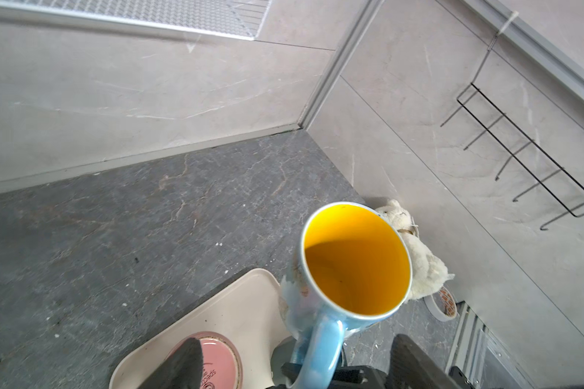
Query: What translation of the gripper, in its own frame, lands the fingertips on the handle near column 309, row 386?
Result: Right 0.7 cm, then down 7.1 cm, then forward 2.9 cm
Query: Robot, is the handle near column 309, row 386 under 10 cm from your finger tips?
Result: Yes
